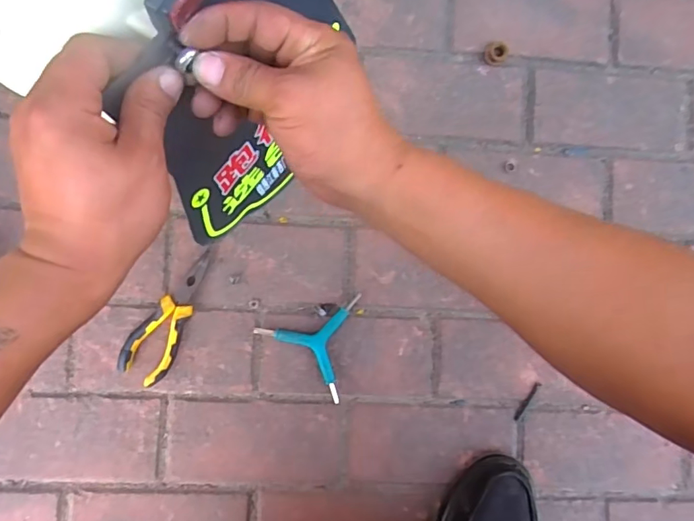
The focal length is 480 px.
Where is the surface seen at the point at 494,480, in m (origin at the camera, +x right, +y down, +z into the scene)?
(0.152, 0.228, 0.501)

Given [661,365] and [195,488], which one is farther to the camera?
[195,488]

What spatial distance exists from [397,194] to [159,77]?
0.142 meters

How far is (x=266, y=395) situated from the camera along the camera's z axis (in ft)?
1.733

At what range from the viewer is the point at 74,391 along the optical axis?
505 mm

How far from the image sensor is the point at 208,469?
0.518m

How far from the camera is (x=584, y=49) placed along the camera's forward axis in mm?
559

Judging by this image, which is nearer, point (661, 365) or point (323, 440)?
point (661, 365)

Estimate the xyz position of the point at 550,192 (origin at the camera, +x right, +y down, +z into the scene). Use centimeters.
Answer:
(22.9, -7.7, 54.7)

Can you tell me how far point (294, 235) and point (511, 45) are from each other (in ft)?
1.072

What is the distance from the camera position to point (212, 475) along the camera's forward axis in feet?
1.700

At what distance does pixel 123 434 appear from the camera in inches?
19.99

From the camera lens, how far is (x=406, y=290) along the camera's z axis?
0.545 meters

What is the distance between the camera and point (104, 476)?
50.7cm

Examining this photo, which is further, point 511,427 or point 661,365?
point 511,427

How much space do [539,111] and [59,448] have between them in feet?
2.107

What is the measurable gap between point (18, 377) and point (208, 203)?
0.190 metres

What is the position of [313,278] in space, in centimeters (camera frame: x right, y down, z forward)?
(-3.8, 2.0, 53.2)

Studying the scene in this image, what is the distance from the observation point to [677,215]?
55.8cm

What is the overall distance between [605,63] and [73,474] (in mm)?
742

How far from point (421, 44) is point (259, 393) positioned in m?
0.430
